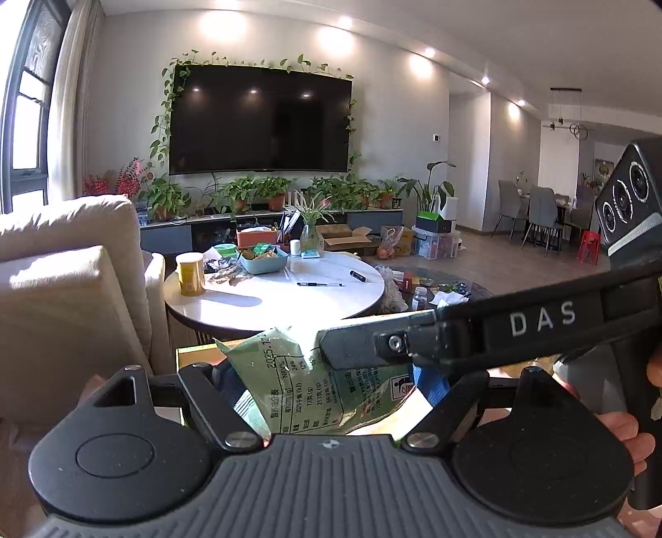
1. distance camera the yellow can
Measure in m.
0.87 m
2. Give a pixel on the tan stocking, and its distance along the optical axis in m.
I'd need a view that shows the tan stocking, and this one doesn't.
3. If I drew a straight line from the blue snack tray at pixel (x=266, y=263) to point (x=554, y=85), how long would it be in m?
5.08 m
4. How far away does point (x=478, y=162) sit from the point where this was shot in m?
3.92 m
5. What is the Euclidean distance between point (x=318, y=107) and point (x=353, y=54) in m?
0.74 m
